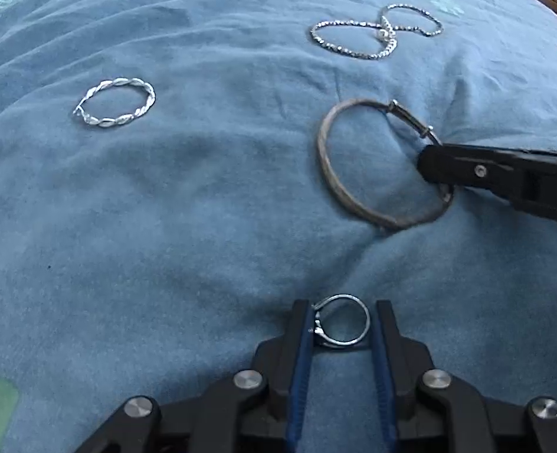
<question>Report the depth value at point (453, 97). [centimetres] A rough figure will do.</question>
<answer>19 centimetres.</answer>
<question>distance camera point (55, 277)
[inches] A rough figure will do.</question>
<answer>4 inches.</answer>
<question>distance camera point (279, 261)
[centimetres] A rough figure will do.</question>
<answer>12 centimetres.</answer>
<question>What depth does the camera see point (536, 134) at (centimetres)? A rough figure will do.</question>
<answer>18 centimetres.</answer>
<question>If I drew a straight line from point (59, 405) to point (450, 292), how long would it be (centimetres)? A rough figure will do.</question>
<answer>14 centimetres.</answer>
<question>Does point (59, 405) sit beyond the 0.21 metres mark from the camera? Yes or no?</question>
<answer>No.</answer>
